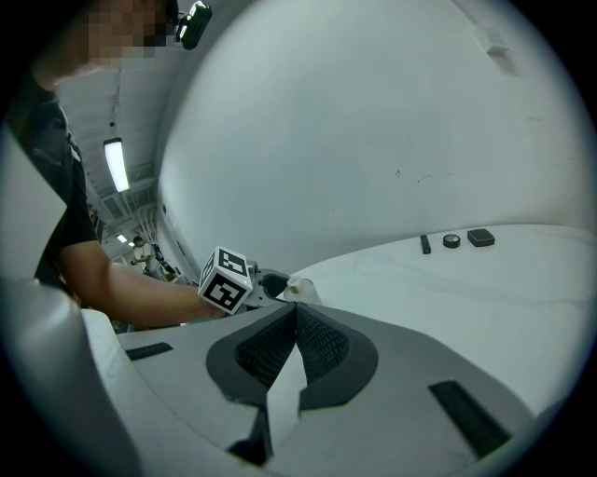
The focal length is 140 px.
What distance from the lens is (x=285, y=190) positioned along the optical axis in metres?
0.575

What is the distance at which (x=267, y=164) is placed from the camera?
1.850 ft

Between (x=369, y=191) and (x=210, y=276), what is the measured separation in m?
0.475

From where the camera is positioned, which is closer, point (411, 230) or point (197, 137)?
point (411, 230)

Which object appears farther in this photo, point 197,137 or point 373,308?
point 197,137

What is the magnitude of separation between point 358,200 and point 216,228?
1040 millimetres

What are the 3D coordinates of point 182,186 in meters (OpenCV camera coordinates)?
(-1.164, -0.510, 1.128)

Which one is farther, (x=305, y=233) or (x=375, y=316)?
(x=305, y=233)

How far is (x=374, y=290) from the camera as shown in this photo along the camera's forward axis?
0.288 metres

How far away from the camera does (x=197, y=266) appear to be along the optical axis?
6.678 feet

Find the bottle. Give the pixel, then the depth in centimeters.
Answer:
(297,289), 27.5 centimeters

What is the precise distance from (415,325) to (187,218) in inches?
73.90

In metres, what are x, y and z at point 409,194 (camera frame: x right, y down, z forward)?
(0.337, -0.134, 0.359)

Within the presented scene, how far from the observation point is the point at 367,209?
44.4cm

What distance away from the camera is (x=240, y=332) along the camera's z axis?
0.203ft

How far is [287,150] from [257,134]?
177 mm

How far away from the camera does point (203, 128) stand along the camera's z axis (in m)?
0.661

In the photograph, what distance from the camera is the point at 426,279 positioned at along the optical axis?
23.8cm
